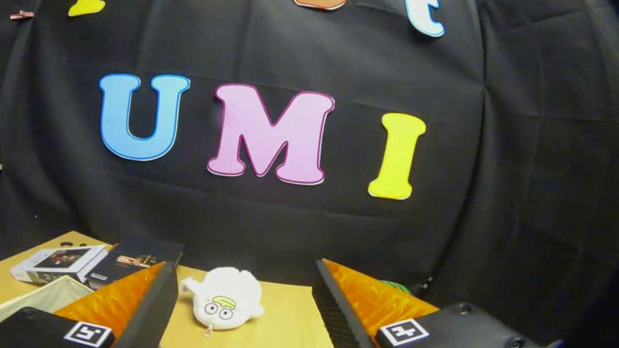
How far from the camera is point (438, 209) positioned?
946 millimetres

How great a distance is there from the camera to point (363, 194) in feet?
2.906

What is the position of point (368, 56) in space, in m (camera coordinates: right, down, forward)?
(0.208, -0.421, 0.819)

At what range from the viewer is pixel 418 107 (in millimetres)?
869

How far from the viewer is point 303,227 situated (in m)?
0.872

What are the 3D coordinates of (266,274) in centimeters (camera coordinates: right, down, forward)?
(-12.9, 38.9, 87.7)

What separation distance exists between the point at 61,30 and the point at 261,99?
0.900m

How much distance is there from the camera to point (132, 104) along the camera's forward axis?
73.6cm

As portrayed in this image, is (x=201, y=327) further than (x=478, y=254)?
No

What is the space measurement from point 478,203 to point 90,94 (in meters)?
1.457

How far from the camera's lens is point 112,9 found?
2.142 ft

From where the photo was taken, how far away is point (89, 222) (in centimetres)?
75.3

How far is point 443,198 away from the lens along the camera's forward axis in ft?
3.090

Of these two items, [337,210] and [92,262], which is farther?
[337,210]

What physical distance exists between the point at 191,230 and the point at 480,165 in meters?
1.047

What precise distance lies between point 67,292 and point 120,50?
860 mm

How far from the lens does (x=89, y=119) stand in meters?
0.718

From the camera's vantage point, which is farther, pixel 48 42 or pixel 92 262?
pixel 48 42

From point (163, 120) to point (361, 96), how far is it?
62.1cm

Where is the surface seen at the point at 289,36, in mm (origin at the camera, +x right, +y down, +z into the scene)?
(-44, -486, 770)

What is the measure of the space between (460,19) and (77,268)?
5.032 feet
